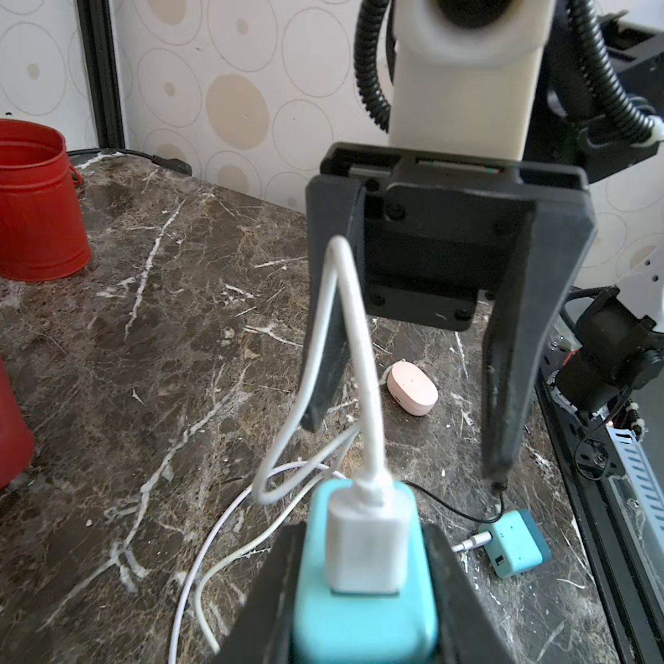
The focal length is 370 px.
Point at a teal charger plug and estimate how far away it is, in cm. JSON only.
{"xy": [517, 549], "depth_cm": 30.8}
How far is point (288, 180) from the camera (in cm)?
67.8
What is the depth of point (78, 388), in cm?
32.3
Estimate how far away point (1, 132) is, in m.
0.36
